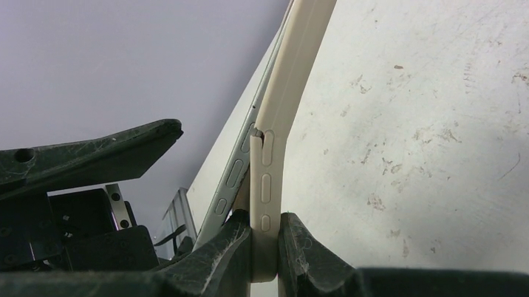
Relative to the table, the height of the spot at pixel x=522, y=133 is 0.0cm.
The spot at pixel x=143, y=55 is 19.7cm above the table.
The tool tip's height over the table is 12.9cm.
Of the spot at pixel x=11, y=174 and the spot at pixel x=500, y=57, the spot at pixel x=500, y=57 is lower.
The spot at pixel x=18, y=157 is 23.4cm above the table.
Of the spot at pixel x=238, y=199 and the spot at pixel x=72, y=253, the spot at pixel x=72, y=253 is higher.
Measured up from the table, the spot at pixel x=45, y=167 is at 22.0cm.
